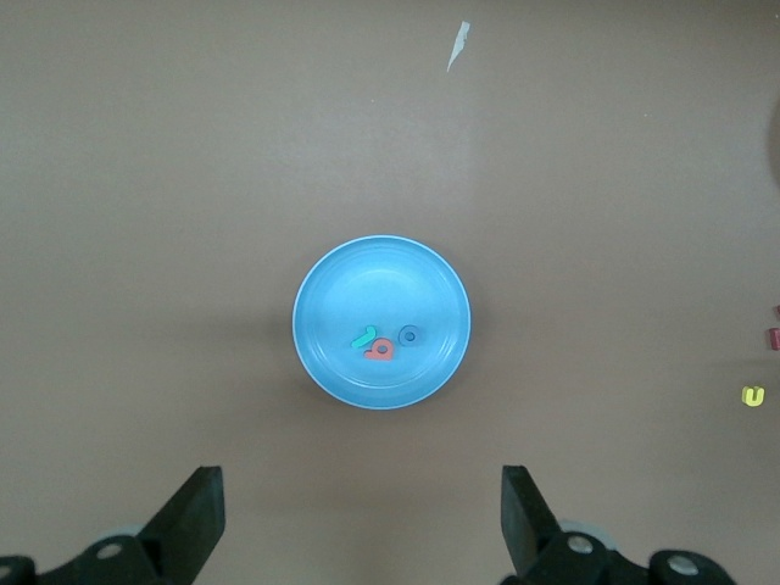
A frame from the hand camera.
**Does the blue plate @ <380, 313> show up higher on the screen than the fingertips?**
Yes.

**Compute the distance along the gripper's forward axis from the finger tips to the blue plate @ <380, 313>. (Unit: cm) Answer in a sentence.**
The axial distance from the jaws to the blue plate @ <380, 313> is 37.9 cm.

